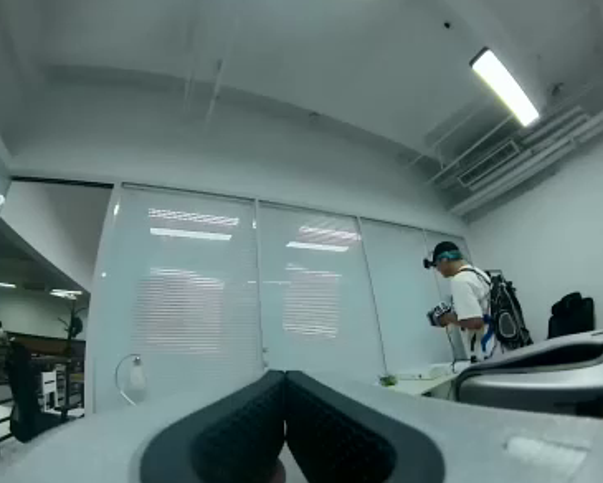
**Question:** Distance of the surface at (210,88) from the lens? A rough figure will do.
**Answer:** approx. 2.06 m

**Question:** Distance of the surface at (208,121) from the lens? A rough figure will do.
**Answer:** approx. 2.05 m

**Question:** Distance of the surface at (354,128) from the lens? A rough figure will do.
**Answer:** approx. 2.81 m

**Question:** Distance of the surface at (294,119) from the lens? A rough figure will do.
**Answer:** approx. 2.64 m

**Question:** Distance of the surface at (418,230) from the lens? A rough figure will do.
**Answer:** approx. 2.96 m

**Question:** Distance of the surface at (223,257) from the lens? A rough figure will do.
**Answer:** approx. 1.74 m

